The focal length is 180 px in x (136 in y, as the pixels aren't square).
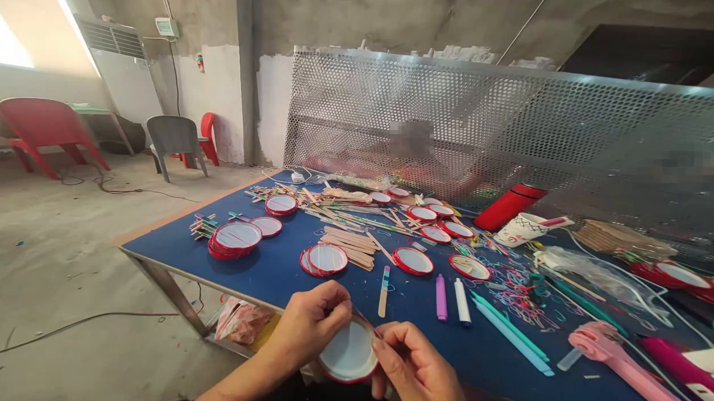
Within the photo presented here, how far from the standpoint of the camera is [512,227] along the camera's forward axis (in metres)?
0.57

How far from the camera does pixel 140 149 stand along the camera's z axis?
187.1cm

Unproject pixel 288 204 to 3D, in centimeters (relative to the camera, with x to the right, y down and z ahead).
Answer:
(-16.4, 1.3, 40.5)

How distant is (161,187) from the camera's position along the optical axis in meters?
1.48

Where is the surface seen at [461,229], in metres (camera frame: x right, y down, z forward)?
(0.272, 0.104, 0.560)

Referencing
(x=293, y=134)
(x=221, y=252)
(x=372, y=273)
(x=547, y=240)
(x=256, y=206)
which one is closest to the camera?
(x=221, y=252)

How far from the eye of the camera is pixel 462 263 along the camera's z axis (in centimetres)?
44.4

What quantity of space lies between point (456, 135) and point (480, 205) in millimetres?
1643

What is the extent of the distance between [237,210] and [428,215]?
1.742 ft

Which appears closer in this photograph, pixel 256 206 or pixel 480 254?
pixel 256 206

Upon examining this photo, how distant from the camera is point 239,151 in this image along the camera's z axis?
219.8 centimetres

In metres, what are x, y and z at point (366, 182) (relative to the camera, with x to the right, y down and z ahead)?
(0.029, -0.089, 0.680)

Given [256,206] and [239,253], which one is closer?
[239,253]

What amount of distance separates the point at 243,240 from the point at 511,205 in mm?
692

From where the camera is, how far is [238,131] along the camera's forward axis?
200.4cm

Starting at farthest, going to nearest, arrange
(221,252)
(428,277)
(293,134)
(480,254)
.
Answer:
(293,134)
(480,254)
(428,277)
(221,252)

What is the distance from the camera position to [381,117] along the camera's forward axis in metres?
2.92

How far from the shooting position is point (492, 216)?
0.63 metres

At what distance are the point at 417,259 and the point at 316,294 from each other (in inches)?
9.77

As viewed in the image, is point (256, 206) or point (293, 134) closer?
point (256, 206)

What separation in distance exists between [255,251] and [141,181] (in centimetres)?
233.8

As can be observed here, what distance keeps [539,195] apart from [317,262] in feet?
2.00

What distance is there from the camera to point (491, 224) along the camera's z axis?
636 mm
